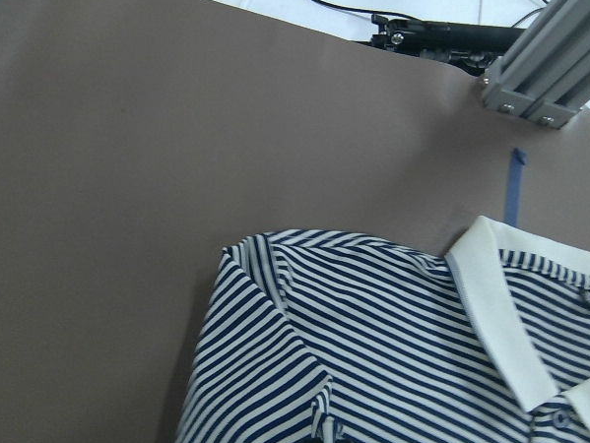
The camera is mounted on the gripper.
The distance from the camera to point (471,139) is 0.339 m.
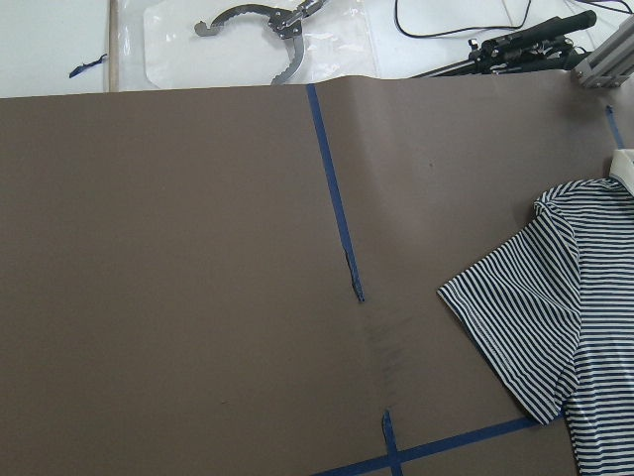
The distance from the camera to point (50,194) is 0.431 m.
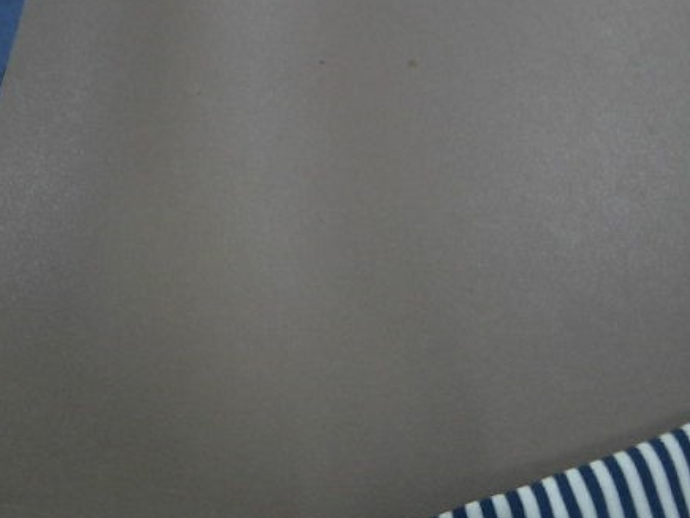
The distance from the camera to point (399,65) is 0.216 m.
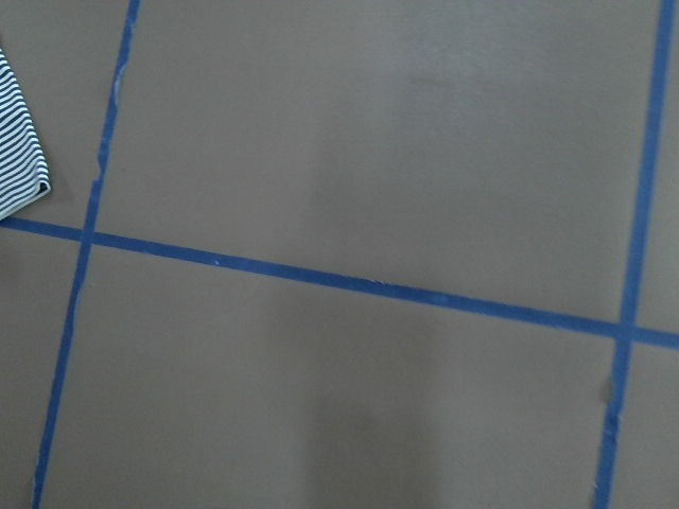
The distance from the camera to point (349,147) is 0.365 m.
